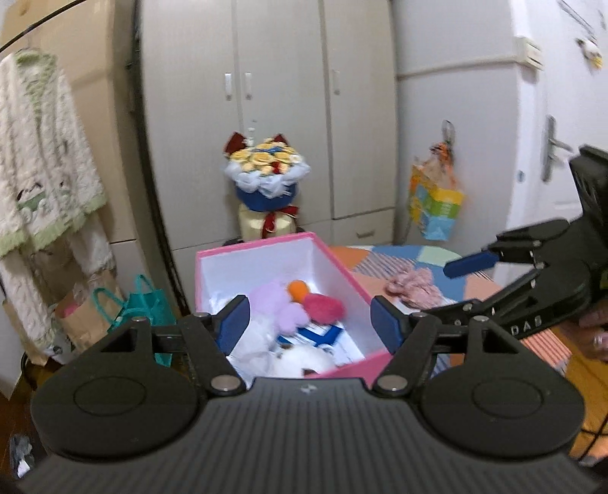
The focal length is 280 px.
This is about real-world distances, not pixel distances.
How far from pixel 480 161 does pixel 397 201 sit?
0.589m

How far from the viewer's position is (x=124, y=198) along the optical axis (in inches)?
39.59

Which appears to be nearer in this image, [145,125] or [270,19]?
[270,19]

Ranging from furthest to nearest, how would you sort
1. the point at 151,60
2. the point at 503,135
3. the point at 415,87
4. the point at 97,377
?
the point at 415,87, the point at 151,60, the point at 503,135, the point at 97,377

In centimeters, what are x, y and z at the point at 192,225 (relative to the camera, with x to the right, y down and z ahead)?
(-44.6, -3.6, 105.0)

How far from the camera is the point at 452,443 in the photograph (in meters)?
0.038

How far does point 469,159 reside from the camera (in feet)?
2.754

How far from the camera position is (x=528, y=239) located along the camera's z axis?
190mm

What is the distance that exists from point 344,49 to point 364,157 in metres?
0.484

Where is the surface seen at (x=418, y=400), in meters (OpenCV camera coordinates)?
(0.026, 0.038, 0.053)

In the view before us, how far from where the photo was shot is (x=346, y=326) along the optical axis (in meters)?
0.417

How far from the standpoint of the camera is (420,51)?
943 mm

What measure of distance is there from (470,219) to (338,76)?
29.67 inches

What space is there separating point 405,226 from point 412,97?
2.046 feet

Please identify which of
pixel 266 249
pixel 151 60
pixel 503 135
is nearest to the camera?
pixel 266 249

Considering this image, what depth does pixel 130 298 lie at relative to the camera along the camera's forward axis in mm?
977

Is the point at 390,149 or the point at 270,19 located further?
the point at 390,149

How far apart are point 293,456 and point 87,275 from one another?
1287mm

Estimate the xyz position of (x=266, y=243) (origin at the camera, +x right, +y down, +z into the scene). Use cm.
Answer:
(-6.9, 1.4, 47.8)

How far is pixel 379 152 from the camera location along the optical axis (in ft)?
3.984

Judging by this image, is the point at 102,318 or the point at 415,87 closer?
the point at 102,318

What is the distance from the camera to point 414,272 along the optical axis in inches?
19.05

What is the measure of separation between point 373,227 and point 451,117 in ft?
2.134
